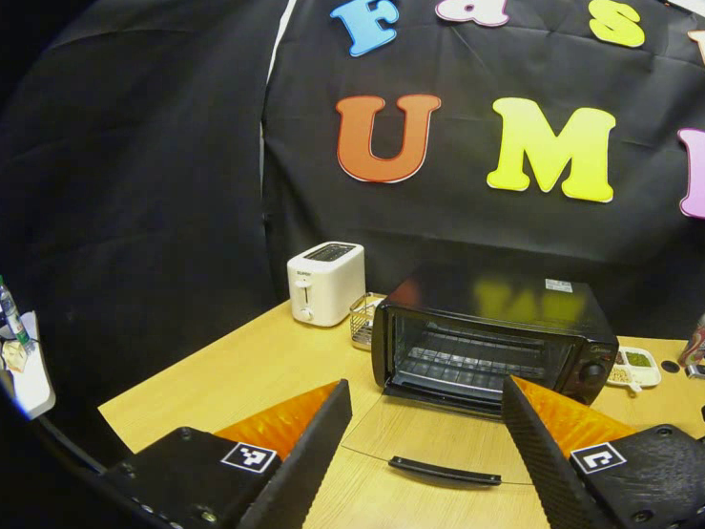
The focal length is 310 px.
What distance separates the white toaster at (324, 281) from the black electric oven at (494, 342)?

352 mm

What is the depth value of the surface at (215, 185)?

786 mm

What's the distance to the white toaster at (324, 281) from the camera position?

607 mm

